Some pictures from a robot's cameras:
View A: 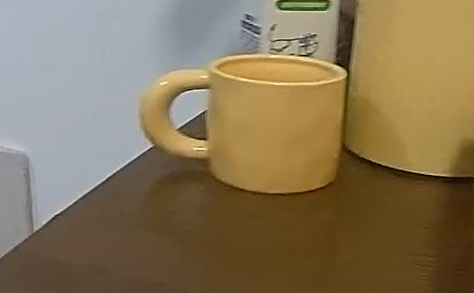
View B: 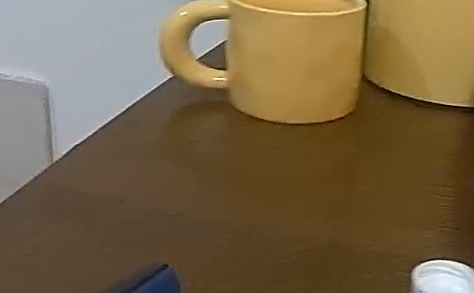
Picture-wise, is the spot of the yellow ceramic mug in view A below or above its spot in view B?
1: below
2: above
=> 1: below
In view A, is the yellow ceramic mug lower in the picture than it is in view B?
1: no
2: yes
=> 2: yes
